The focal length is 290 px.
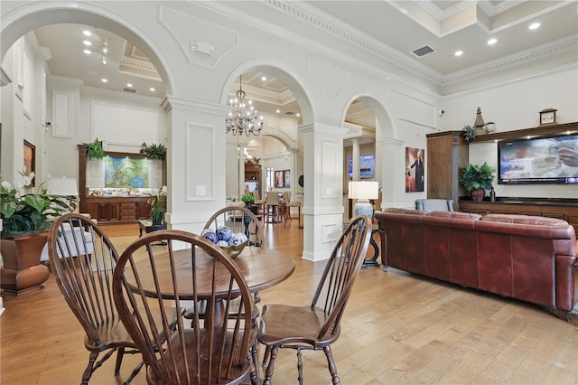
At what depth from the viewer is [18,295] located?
305 centimetres

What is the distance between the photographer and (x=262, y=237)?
232 cm

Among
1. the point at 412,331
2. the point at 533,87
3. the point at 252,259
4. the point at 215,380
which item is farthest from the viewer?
the point at 533,87

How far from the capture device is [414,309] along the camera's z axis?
8.95 ft

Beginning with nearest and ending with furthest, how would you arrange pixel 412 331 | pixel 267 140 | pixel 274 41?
pixel 412 331
pixel 274 41
pixel 267 140

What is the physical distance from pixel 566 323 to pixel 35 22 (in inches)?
215

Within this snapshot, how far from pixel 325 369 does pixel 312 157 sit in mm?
3136

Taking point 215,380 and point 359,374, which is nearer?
point 215,380

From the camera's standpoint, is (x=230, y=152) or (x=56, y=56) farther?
(x=230, y=152)

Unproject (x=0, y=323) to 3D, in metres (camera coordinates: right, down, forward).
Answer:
(-2.43, 1.11, 2.41)

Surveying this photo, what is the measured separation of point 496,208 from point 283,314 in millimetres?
5871

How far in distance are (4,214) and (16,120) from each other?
7.59ft

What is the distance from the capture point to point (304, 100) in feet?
14.5

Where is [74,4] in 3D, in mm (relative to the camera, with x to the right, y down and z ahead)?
(-1990, -1747, 2656)

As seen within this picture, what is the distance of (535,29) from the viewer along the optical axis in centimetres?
466

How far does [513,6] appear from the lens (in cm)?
445

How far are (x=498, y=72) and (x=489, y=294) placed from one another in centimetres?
503

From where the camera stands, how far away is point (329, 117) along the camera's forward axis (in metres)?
4.65

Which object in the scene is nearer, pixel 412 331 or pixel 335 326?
pixel 335 326

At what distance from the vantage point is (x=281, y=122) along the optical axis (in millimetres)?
10102

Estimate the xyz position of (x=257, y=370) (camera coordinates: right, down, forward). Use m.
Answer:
(-0.18, 1.03, 1.65)

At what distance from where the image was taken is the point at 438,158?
6.39 m

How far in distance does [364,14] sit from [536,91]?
4.03 metres
